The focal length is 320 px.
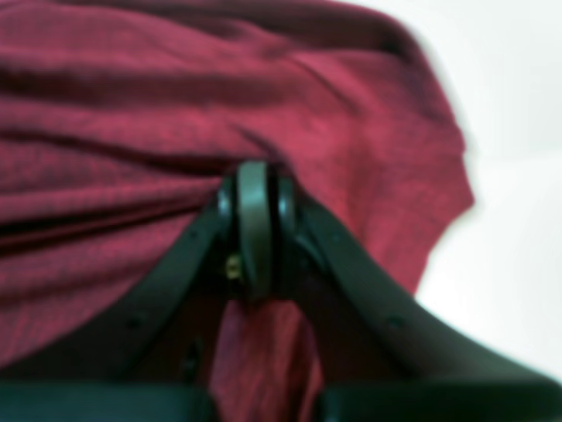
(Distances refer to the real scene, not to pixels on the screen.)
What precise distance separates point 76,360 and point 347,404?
4.1 centimetres

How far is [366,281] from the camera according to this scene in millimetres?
67

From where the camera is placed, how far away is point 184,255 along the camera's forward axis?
7.4 centimetres

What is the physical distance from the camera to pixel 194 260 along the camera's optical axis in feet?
0.240

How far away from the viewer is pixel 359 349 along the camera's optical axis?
6.2 cm

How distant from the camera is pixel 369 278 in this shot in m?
0.069

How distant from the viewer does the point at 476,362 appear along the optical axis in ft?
0.164

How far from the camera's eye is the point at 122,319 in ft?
0.187

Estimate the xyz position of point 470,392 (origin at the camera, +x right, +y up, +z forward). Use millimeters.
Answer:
(23, -22, 39)

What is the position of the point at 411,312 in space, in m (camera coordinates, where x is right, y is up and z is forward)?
(0.024, -0.019, 0.060)

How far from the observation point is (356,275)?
0.069 meters

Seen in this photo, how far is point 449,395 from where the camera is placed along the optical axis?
0.127 ft

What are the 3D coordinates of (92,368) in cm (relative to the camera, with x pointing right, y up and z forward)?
(-2.8, -2.4, 4.7)
